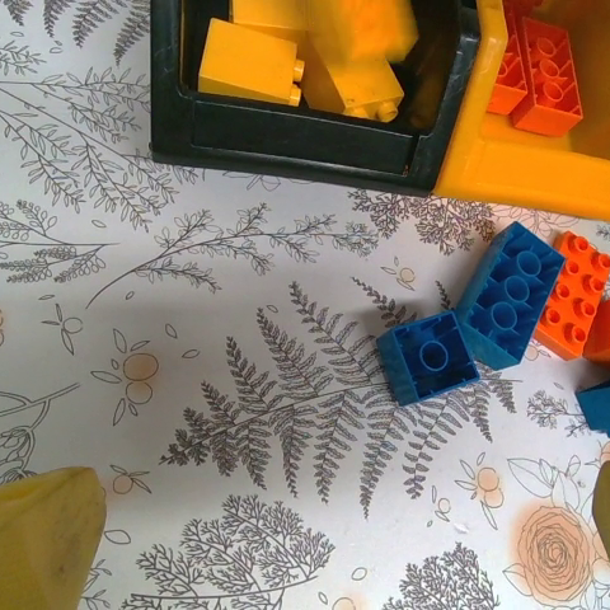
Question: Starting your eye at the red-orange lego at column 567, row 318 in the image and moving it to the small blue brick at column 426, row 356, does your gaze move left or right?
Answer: left

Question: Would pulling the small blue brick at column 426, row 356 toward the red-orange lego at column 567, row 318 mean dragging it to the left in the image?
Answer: no

